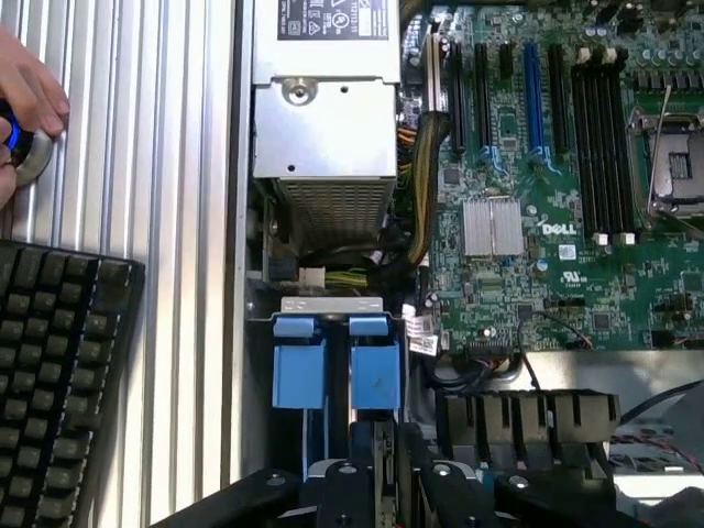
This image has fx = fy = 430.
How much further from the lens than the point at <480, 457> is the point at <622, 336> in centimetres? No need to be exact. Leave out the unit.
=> 8
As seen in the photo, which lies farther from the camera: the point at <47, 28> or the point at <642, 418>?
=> point at <47, 28>
